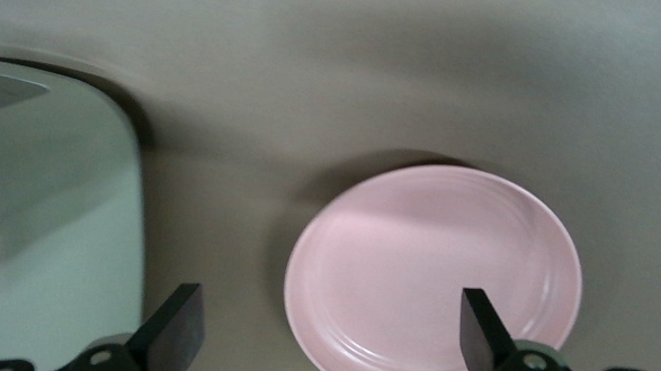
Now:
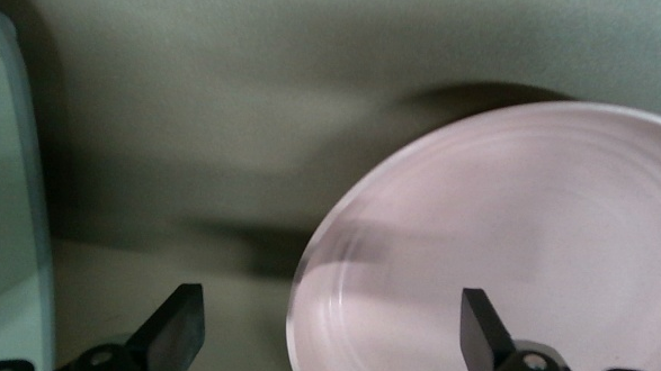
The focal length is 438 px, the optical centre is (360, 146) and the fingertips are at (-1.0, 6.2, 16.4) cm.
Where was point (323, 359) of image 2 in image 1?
[307, 309]
